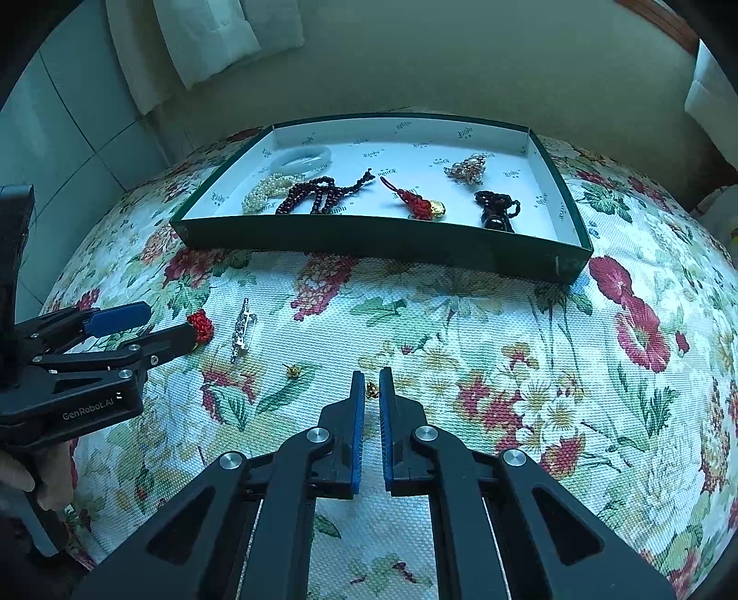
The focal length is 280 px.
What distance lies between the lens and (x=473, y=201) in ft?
0.697

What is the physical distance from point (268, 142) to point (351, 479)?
386 mm

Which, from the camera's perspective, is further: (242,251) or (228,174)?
(228,174)

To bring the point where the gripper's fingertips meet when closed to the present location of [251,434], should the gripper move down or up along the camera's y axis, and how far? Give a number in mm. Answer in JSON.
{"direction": "down", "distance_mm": 30}

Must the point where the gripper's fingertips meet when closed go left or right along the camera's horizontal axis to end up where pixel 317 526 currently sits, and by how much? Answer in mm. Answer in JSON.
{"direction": "left", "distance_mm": 27}

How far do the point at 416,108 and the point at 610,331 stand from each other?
434mm

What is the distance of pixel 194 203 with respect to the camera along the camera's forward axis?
0.738 ft

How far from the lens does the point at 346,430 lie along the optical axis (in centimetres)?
8.0

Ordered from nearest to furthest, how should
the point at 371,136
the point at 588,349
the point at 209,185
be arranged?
the point at 588,349
the point at 209,185
the point at 371,136

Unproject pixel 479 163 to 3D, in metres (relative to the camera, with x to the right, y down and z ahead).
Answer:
(0.093, -0.127, 0.210)

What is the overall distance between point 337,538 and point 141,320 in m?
0.194

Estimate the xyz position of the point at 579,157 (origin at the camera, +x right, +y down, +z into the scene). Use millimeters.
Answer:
(323, -237, 304)

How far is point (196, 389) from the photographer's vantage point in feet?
0.482

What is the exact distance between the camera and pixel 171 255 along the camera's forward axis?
22.8cm

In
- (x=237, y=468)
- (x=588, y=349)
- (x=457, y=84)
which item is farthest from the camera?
(x=457, y=84)

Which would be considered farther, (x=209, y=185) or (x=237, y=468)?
(x=209, y=185)

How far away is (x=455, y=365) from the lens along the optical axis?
0.141m

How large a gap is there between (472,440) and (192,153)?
2.352 feet

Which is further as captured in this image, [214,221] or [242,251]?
[242,251]

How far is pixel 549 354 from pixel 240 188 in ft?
1.078

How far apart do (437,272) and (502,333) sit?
57 millimetres

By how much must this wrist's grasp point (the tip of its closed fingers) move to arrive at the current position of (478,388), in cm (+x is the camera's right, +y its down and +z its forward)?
(5.2, 0.4, 0.3)

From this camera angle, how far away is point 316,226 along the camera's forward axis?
6.76 inches

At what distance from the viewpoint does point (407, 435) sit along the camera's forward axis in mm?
77

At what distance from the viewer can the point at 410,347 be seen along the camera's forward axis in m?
0.150

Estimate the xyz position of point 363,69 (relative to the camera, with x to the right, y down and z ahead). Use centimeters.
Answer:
(-1.7, -44.5, 38.5)

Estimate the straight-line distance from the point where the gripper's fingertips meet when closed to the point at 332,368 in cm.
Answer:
3.0
